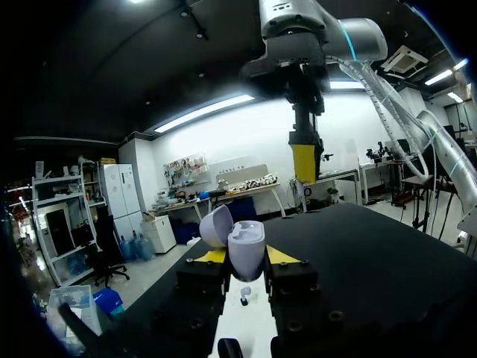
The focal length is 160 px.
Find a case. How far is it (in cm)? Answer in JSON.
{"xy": [246, 240], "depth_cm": 9.0}
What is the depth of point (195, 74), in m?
2.437
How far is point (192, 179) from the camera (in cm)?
328.3
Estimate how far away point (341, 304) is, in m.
0.155
